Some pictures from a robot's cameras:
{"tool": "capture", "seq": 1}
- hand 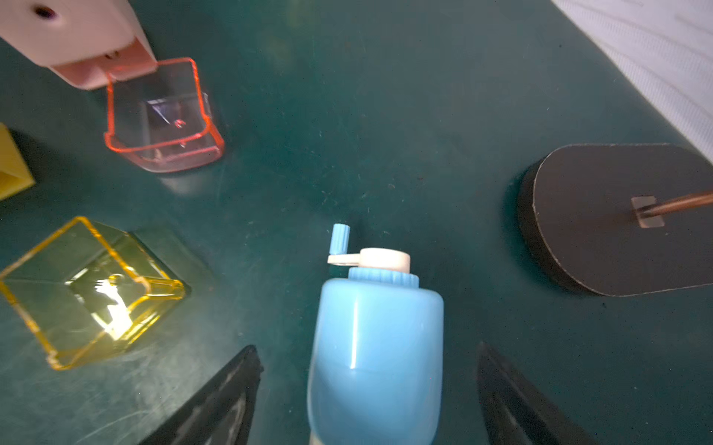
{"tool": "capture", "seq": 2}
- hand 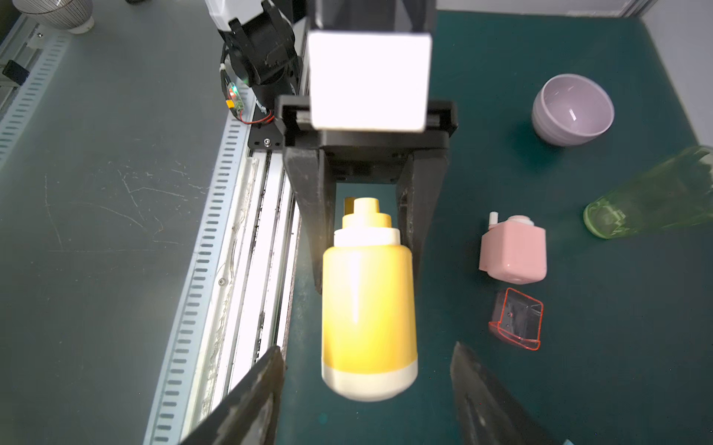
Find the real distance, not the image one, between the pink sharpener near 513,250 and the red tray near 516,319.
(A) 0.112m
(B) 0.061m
A
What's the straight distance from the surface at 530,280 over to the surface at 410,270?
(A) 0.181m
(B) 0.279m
B
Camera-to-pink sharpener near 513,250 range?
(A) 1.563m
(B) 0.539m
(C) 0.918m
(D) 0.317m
D
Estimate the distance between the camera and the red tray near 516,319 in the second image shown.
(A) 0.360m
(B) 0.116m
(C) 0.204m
A
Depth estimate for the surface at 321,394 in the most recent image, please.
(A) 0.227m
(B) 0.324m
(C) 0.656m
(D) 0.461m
B
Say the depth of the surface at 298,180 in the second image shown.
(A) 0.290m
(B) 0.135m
B
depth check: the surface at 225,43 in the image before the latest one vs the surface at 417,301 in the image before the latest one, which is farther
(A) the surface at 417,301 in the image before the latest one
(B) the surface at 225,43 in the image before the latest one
B
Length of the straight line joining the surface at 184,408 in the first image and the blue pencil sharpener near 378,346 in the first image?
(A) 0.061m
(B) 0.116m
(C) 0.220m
A
